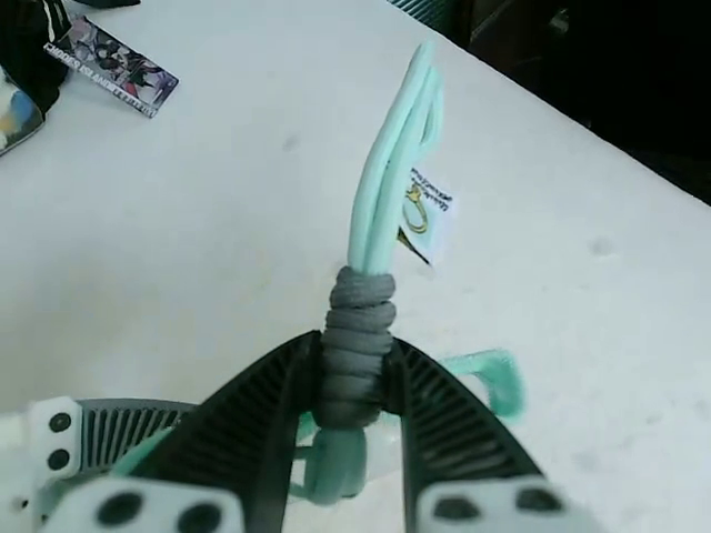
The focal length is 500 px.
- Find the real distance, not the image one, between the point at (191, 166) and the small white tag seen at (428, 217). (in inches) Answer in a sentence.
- My estimate is 8.3 inches.
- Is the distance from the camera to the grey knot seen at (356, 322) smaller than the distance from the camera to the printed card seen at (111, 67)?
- Yes
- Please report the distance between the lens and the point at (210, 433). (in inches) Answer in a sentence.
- I'd estimate 3.6 inches.
